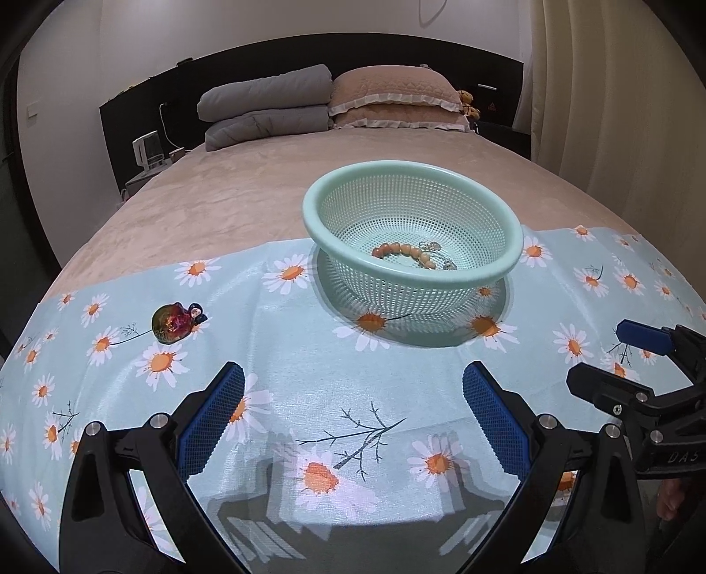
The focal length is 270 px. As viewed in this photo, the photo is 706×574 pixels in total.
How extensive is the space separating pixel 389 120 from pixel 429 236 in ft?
3.499

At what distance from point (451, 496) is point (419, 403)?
0.072 meters

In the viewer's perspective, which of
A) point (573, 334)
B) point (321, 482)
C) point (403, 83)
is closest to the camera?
point (321, 482)

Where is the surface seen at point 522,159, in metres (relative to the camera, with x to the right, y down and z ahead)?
(0.626, -0.471, 0.777)

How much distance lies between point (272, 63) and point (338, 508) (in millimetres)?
1782

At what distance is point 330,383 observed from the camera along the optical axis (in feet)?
0.612

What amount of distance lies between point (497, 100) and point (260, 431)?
6.699ft

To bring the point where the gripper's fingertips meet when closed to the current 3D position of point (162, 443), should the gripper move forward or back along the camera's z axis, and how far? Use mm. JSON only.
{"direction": "back", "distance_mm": 78}

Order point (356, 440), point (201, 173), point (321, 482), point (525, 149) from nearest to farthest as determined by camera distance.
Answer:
point (321, 482) → point (356, 440) → point (201, 173) → point (525, 149)

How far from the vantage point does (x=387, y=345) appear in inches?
8.34

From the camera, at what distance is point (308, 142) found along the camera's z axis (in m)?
0.838

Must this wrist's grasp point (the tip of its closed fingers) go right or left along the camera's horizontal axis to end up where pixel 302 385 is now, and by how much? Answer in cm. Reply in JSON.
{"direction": "left", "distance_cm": 3.5}

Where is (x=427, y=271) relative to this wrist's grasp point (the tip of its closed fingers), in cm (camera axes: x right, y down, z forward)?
(4.8, -4.5, 3.8)

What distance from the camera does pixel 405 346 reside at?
0.210 m

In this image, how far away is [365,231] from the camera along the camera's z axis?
0.326m

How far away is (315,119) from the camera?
1043mm

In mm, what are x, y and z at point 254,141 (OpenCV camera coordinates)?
(-433, -648, 1025)

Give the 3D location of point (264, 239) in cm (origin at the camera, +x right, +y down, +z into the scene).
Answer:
(-11.1, -6.0, 33.0)

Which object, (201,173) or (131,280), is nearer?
(131,280)

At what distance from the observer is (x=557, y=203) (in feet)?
1.466

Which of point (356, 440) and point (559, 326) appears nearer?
point (356, 440)

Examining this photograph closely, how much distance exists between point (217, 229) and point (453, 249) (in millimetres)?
335

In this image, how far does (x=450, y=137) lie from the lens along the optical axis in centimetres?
91.8

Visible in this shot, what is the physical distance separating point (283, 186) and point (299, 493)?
0.488 metres

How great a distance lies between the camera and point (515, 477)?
4.93 inches

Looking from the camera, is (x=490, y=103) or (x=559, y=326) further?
(x=490, y=103)

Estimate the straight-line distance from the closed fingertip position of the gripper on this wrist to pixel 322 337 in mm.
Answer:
89
